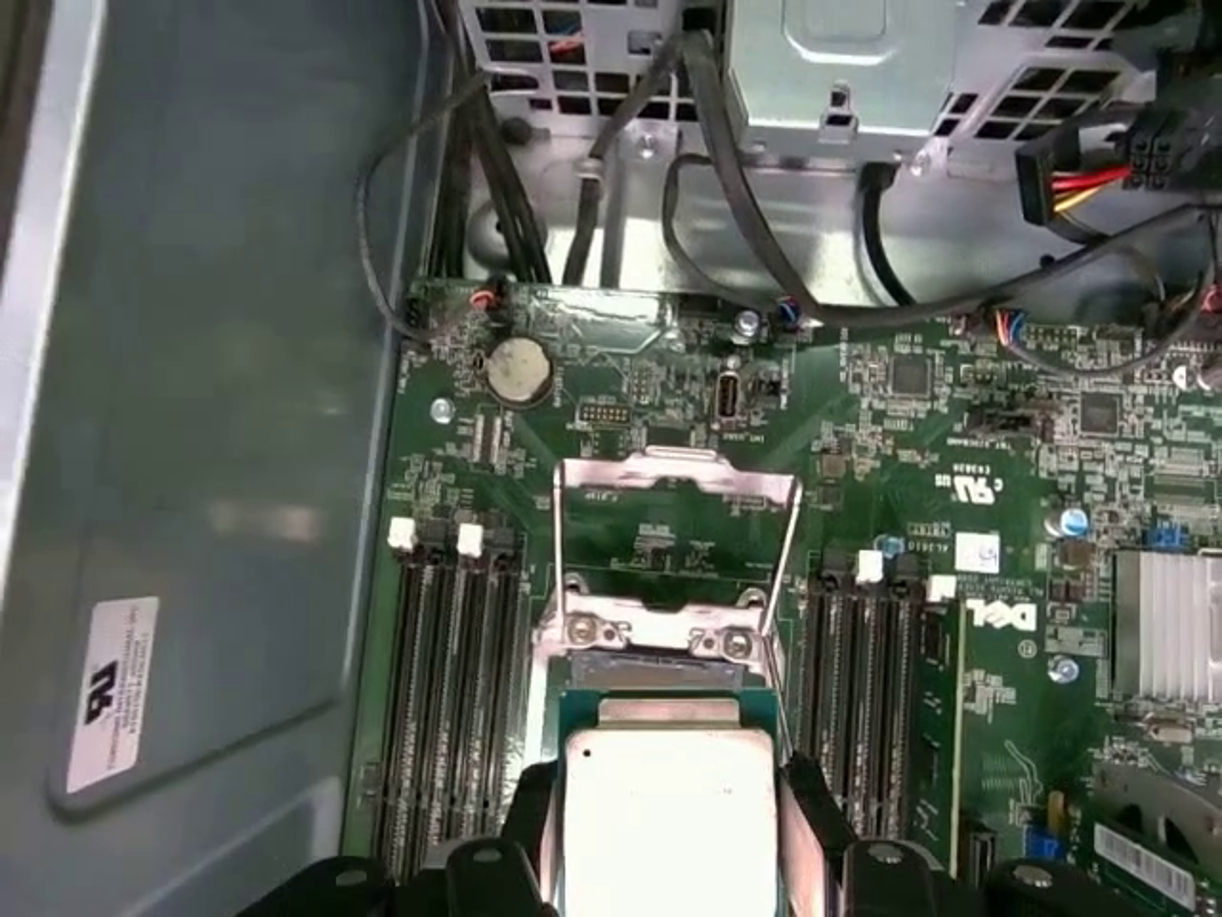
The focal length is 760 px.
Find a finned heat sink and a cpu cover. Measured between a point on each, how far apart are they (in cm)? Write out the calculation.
Finned heat sink: pixel (1167, 623), depth ~ 21.6 cm
Cpu cover: pixel (676, 474), depth ~ 22.9 cm
Difference in the image plane ~ 14.7 cm
Depth difference = 22.9 - 21.6 = 1.3 cm
Straight-line distance = sqrt(difference in the image plane**2 + depth difference**2) = sqrt(14.7**2 + 1.3**2) = 14.8 cm
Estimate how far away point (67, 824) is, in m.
0.119
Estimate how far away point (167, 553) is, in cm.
13.9
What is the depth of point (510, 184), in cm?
26.0
